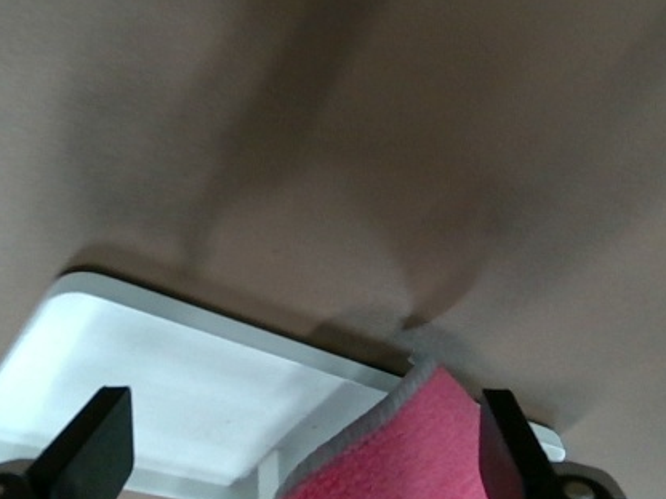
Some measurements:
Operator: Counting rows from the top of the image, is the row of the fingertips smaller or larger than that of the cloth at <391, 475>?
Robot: The row number is smaller for the fingertips.
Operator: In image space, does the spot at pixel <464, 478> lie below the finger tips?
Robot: Yes.
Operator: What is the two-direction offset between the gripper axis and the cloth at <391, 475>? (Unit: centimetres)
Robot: Move the gripper 2.4 cm right and 3.4 cm down.
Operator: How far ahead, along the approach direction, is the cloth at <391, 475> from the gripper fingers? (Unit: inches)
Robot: The cloth at <391, 475> is 0.9 in ahead.
